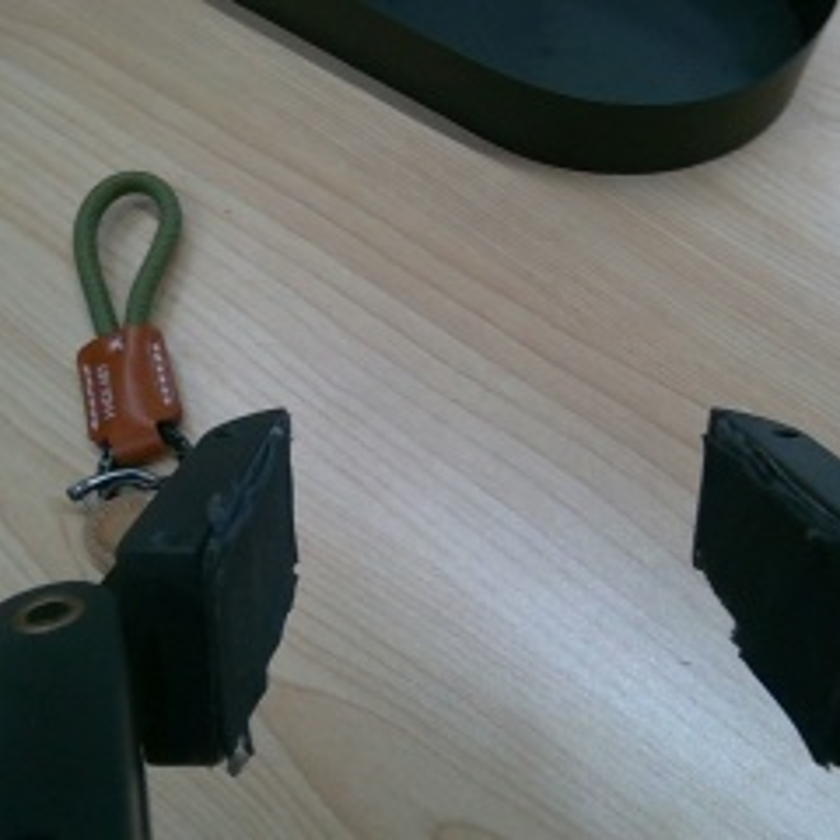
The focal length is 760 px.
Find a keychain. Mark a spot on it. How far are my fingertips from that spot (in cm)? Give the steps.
Where the fingertips would meet: at (493, 463), depth ≈ 11.2 cm
Keychain: at (127, 376), depth ≈ 21.3 cm
Ahead = object depth − fingertip depth = 21.3 − 11.2 = 10.1 cm
Right of the fingertips ≈ -9.4 cm
Down from the fingertips ≈ -1.9 cm
Distance = √(ahead² + right² + down²) = √(10.1² + (-9.4)² + (-1.9)²) = 13.9 cm
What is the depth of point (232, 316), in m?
0.236
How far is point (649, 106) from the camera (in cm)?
23.6
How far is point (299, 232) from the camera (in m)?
0.251
